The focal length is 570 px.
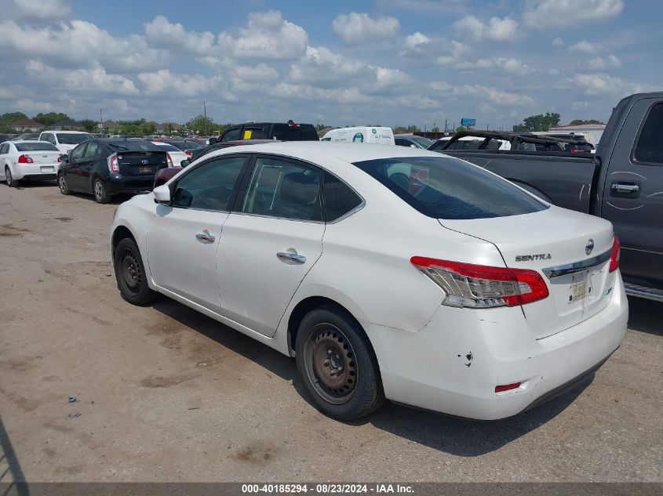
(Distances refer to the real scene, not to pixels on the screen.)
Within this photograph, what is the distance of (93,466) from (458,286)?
7.30 feet

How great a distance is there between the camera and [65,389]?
403 centimetres

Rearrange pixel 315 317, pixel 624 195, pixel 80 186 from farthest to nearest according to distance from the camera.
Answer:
pixel 80 186, pixel 624 195, pixel 315 317

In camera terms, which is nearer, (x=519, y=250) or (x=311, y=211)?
(x=519, y=250)

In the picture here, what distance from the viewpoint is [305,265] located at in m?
3.57

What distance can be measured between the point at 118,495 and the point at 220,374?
57.1 inches

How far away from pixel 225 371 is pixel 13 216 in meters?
9.72

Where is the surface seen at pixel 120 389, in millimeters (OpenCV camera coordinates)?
(-1501, 1010, 4027)

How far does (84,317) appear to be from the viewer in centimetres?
548

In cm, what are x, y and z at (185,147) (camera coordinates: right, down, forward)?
(-674, -464, 2616)

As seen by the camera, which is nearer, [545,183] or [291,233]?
[291,233]

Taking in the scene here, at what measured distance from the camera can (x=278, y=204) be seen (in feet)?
13.1

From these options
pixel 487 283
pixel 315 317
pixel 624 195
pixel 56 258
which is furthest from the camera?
pixel 56 258

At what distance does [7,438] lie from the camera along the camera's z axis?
339 centimetres

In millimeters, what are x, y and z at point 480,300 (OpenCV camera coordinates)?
(746, 263, 2836)

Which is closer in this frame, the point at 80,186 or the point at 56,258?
the point at 56,258

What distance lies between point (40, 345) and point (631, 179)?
5313mm

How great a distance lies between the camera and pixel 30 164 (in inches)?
696

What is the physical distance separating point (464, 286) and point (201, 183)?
2.75 m

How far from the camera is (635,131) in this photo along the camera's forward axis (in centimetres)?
514

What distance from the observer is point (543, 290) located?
118 inches

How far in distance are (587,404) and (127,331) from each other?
3.83 meters

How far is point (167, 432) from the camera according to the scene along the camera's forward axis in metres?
3.48
